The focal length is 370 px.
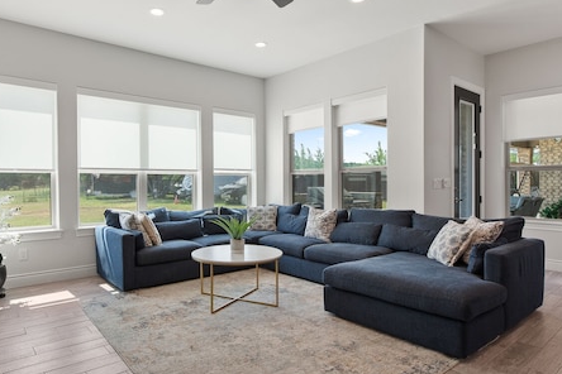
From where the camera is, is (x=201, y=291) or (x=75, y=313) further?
(x=201, y=291)

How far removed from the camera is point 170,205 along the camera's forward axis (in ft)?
18.2

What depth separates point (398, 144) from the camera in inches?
193

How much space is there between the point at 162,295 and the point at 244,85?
13.0ft

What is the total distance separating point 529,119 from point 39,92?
6.47 metres

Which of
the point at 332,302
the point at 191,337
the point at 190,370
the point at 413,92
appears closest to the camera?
the point at 190,370

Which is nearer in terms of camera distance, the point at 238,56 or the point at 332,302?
the point at 332,302

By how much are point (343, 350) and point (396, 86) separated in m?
3.44

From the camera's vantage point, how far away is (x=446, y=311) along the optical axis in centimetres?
260

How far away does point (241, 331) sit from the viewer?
2.91m

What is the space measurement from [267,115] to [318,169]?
4.73 ft

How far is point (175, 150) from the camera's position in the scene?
5537 mm

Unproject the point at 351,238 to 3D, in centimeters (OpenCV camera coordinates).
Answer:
(84, 63, 463)

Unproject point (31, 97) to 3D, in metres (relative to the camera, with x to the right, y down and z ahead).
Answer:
(-3.00, -1.07, 4.19)

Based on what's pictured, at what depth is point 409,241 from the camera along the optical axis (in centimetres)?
411

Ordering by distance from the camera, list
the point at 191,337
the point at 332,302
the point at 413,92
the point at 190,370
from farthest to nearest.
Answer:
1. the point at 413,92
2. the point at 332,302
3. the point at 191,337
4. the point at 190,370

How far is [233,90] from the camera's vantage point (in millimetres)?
6249

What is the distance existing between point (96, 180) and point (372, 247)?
11.9 feet

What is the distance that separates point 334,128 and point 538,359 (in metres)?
3.85

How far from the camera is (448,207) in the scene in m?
5.03

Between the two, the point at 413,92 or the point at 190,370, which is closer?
the point at 190,370

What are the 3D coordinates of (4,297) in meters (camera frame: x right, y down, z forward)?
(-2.93, 1.17, 3.64)

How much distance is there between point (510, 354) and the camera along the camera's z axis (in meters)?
2.70
